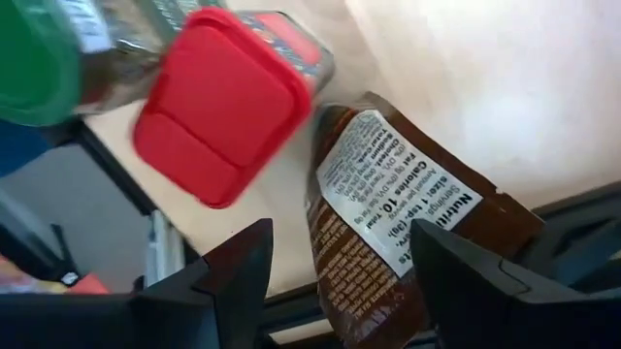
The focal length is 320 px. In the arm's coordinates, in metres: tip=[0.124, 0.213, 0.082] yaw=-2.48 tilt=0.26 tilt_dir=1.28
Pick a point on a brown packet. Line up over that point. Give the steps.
Brown packet: pixel (372, 190)
Spot straight below the gripper: (346, 207)
Gap right in the picture ≈ 0.008 m
Gap up in the picture ≈ 0.007 m
Picture right, in the arm's axes = (cos(yaw), sin(yaw)) = (cos(-2.48), sin(-2.48)) = (-0.789, -0.614)
Picture up, in the arm's axes = (-sin(yaw), cos(yaw)) = (0.614, -0.789)
Move = gap right * picture right + gap up * picture up = 0.008 * (-0.789, -0.614) + 0.007 * (0.614, -0.789) = (-0.002, -0.010) m
New position = tip + move = (0.124, 0.213) + (-0.002, -0.010) = (0.122, 0.203) m
Length of the move = sqrt((-0.002)^2 + (-0.010)^2) = 0.010 m
Lined up already (within 0.02 m)? 0.010 < 0.02, so yes
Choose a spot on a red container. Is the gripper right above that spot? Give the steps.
Red container: pixel (229, 105)
Spot straight below the gripper: (346, 207)
Gap right in the picture ≈ -0.041 m
Gap up in the picture ≈ 0.038 m
Picture right, in the arm's axes = (cos(yaw), sin(yaw)) = (cos(-2.48), sin(-2.48)) = (-0.789, -0.614)
Picture up, in the arm's axes = (-sin(yaw), cos(yaw)) = (0.614, -0.789)
Move = gap right * picture right + gap up * picture up = -0.041 * (-0.789, -0.614) + 0.038 * (0.614, -0.789) = (0.056, -0.005) m
New position = tip + move = (0.124, 0.213) + (0.056, -0.005) = (0.180, 0.208) m
Length of the move = sqrt(0.056^2 + (-0.005)^2) = 0.056 m
Lined up (within 0.02 m)? 0.056 >= 0.02, so no
